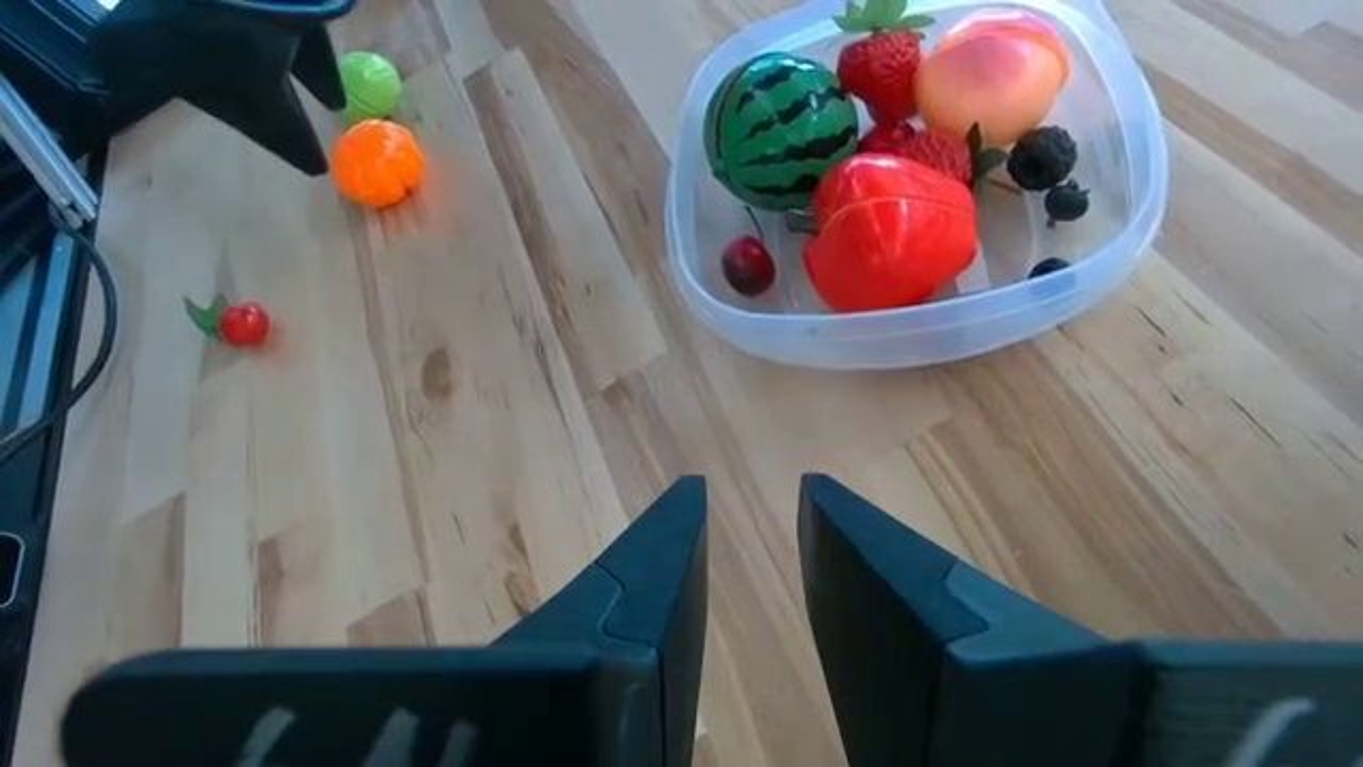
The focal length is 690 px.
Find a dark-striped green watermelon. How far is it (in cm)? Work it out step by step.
Position in the image: (782, 113)
Opposite edges: (726, 187), (829, 70)
Size in the image = √((829 - 726)² + (187 - 70)²) = 156 px
True size ≈ 6.4 cm
Distance from the camera = focal length · true size / size in the image = 690 · 6.4 / 156 = 28.3 cm
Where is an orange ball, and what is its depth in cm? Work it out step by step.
Position in the image: (375, 156)
Opposite edges: (379, 120), (379, 207)
Size in the image = 207 - 120 = 87 px
True size ≈ 5.3 cm
Distance from the camera = focal length · true size / size in the image = 690 · 5.3 / 87 = 42.0 cm
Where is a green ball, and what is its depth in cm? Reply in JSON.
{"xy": [371, 82], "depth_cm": 46.2}
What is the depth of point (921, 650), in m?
0.063
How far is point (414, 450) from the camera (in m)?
0.330
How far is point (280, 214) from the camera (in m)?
0.474
